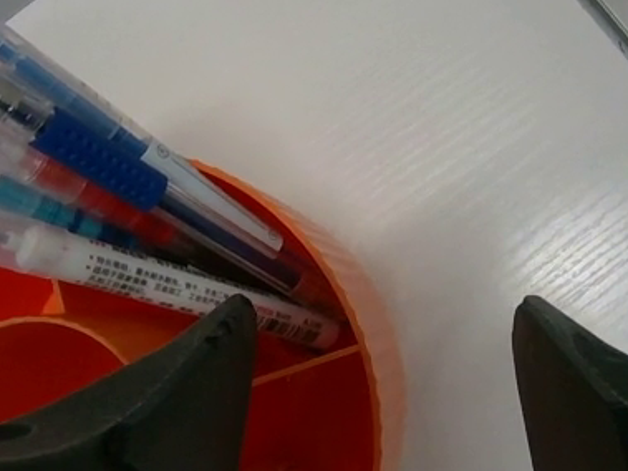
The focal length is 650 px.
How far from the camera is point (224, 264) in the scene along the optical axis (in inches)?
7.35

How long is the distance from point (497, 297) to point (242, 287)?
10.4 centimetres

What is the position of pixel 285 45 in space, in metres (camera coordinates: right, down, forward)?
(-0.011, -0.079, 0.272)

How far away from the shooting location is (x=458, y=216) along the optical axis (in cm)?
24.7

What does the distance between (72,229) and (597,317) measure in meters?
0.178

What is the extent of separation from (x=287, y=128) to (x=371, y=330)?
11.8 centimetres

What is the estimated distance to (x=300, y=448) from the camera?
241 millimetres

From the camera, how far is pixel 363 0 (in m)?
0.265

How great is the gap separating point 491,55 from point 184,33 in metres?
0.130

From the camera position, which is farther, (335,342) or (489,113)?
(489,113)

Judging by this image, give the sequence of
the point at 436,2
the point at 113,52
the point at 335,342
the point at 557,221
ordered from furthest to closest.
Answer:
1. the point at 113,52
2. the point at 436,2
3. the point at 557,221
4. the point at 335,342

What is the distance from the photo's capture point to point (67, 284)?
180mm

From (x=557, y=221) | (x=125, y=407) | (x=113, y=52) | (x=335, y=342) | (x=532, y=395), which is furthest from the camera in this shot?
(x=113, y=52)

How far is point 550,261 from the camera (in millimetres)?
237

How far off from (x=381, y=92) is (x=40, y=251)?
0.497ft

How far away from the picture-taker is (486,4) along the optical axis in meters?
0.253

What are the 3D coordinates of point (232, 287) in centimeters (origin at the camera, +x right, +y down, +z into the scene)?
(-2.2, 1.4, 18.3)

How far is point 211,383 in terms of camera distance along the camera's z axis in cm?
11.4

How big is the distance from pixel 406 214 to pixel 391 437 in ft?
0.328

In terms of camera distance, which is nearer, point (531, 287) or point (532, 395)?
point (532, 395)

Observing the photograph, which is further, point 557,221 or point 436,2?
point 436,2

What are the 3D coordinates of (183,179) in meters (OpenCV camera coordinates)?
(-0.032, -0.014, 0.167)

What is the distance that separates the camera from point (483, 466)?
0.776ft
